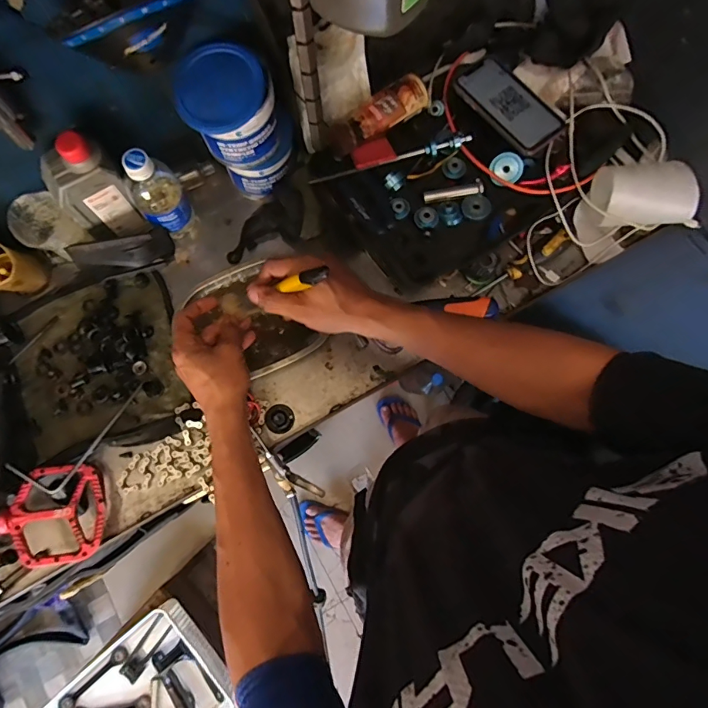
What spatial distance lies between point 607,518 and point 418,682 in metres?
0.139

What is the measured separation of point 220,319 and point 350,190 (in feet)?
0.837

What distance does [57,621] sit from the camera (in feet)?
4.126

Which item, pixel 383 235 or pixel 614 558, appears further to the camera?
pixel 383 235

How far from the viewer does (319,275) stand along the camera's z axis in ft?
1.395

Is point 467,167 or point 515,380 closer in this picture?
point 515,380

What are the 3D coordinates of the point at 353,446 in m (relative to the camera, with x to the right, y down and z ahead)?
(-0.008, 0.306, 1.504)

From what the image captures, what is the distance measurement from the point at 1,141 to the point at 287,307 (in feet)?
1.150

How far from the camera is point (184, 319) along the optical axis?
483 millimetres

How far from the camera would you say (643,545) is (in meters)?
0.228

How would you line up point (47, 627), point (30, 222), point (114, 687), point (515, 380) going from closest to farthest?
point (515, 380)
point (30, 222)
point (114, 687)
point (47, 627)

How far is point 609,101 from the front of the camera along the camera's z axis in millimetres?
599

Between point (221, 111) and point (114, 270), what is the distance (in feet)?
0.898

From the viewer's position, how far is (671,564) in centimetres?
21.4

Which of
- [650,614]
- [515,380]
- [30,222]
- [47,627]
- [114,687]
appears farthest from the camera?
[47,627]

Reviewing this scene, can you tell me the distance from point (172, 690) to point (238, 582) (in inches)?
29.61

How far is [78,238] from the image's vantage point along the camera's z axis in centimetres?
55.0

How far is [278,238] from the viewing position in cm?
64.0

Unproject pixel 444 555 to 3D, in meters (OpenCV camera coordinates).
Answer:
(0.067, 0.153, 0.353)

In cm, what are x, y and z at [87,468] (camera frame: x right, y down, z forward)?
(-33.8, 14.4, 54.5)

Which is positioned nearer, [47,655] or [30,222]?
[30,222]

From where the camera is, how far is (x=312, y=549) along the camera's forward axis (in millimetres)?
1376

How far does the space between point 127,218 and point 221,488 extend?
0.389 m
